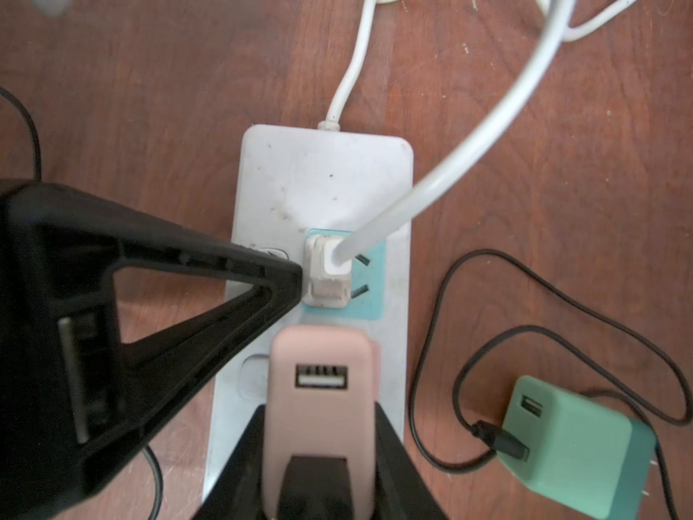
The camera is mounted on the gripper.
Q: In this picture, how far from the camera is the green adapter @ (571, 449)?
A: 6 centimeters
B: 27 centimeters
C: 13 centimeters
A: C
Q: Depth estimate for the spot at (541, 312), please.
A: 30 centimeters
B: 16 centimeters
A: B
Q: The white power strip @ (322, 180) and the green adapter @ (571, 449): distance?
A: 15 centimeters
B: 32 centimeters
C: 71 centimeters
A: A
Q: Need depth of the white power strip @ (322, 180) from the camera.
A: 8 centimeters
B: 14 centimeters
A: B
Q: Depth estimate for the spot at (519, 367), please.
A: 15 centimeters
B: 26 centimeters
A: A
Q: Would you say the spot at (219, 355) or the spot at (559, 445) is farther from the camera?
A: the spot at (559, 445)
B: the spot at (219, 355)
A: A
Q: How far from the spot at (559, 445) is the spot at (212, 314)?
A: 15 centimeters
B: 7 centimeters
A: A
